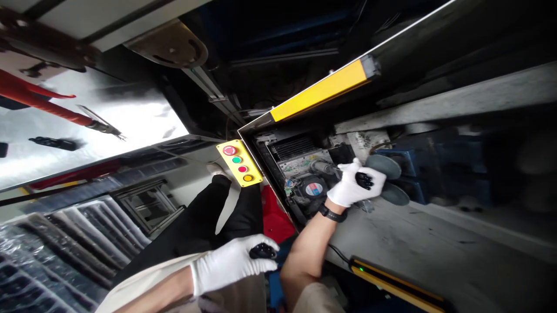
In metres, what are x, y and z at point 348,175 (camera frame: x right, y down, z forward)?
(0.154, 0.049, 0.289)

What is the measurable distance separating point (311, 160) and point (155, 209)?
1.565 m

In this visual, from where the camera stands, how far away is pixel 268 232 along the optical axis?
0.873 metres

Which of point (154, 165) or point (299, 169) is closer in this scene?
point (299, 169)

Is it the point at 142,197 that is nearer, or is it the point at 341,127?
the point at 341,127

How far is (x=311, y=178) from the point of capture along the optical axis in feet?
1.349

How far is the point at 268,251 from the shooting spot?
0.271 meters

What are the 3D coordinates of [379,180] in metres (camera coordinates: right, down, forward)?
(0.205, 0.060, 0.271)

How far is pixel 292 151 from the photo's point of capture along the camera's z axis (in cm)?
53.4

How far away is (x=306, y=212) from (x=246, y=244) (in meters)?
0.427

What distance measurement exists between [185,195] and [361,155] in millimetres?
1410

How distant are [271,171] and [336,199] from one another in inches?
11.03

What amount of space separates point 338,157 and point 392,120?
279 mm

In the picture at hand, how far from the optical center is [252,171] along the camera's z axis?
0.420 meters

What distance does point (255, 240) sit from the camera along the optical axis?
0.273 meters

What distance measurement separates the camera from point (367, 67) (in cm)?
14.7

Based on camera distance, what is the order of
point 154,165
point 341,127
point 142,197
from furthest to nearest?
point 142,197 > point 154,165 > point 341,127

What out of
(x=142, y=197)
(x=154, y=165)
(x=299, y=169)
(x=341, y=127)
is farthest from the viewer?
(x=142, y=197)

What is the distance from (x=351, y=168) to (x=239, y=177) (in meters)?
0.305

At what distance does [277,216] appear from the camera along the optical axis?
87.5 centimetres

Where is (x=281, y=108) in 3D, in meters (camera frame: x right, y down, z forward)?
(0.010, -0.120, 0.250)

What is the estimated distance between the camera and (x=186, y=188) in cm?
120.9
